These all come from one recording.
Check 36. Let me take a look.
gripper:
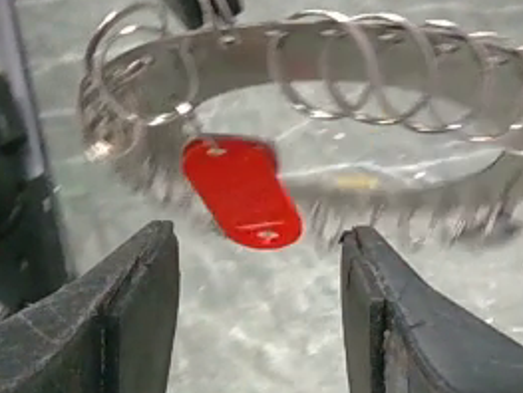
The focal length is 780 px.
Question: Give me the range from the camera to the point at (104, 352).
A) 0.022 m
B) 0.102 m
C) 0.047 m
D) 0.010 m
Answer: B

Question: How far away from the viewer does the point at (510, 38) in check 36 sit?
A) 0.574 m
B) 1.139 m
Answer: A

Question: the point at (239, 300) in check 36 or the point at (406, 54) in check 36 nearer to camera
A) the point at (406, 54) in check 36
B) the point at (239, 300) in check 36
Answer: A

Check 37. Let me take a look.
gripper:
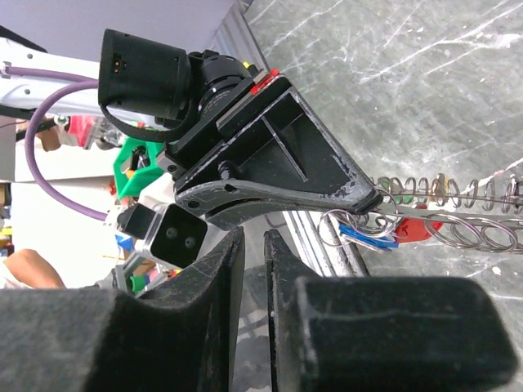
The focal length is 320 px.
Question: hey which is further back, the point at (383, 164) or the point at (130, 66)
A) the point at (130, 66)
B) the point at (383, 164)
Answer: B

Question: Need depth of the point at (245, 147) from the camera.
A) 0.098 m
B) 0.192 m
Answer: B

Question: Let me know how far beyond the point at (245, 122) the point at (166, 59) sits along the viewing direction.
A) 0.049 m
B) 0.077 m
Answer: A

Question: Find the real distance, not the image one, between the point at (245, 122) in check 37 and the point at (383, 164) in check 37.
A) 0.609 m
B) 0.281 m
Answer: B

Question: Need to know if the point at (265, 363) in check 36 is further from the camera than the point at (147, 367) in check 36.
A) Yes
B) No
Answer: A

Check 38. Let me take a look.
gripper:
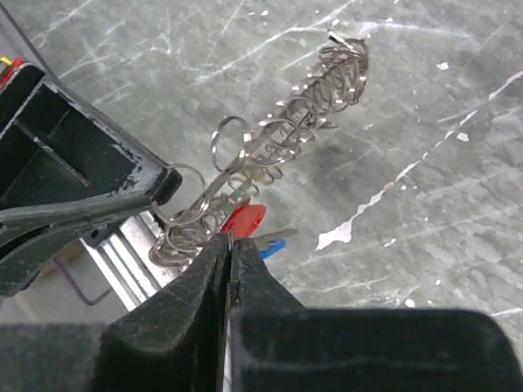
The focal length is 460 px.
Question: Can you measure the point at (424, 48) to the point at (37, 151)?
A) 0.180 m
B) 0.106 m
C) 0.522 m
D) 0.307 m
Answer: D

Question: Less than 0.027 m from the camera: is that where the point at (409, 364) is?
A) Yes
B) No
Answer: B

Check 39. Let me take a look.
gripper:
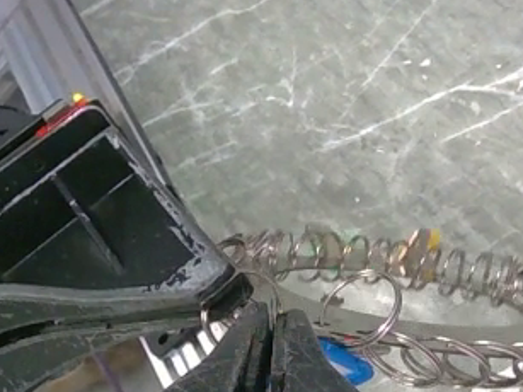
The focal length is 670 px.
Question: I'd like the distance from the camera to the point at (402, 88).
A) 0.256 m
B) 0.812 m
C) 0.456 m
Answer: C

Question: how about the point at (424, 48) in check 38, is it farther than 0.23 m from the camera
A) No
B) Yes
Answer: B

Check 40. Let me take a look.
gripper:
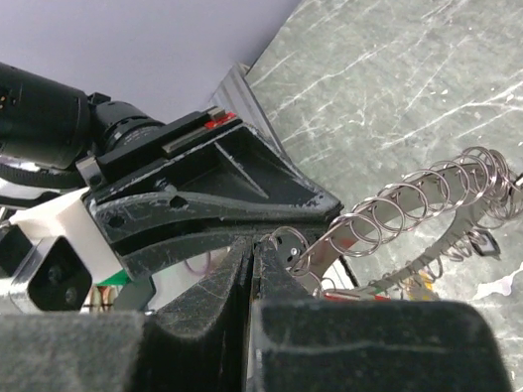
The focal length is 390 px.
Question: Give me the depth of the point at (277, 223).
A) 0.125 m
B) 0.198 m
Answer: B

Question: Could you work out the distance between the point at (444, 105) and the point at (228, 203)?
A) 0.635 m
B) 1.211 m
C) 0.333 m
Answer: C

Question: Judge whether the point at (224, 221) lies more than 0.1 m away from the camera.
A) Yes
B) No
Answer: A

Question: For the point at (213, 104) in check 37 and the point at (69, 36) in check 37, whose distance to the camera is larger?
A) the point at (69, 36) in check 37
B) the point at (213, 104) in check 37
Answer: A

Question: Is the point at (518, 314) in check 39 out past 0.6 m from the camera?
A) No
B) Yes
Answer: A

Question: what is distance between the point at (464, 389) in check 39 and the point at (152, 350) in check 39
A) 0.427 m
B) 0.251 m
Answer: B

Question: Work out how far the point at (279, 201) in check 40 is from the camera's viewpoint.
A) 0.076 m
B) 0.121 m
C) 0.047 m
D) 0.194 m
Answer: D

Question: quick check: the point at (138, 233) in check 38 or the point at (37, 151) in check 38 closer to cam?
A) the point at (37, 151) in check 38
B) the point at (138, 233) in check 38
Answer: A

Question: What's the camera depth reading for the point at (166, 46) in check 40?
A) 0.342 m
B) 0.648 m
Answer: B

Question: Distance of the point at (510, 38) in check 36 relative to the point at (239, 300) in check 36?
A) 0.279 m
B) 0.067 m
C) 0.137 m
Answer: A

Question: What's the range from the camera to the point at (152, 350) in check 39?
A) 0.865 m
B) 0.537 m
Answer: B

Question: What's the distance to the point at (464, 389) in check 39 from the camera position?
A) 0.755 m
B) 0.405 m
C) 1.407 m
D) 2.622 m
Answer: B

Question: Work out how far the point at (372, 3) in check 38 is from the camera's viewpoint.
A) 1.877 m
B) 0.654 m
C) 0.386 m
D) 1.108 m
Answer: C

